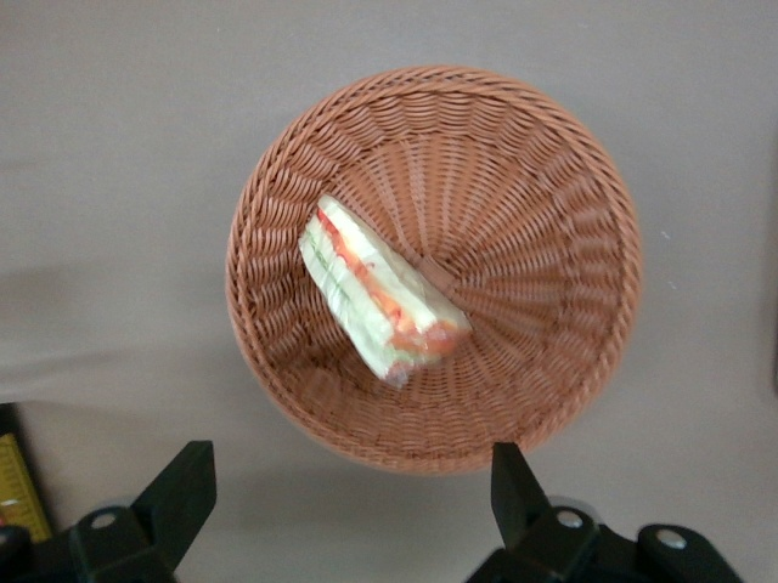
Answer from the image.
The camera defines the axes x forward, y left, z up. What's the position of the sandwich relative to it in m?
(0.285, 0.008, 0.003)
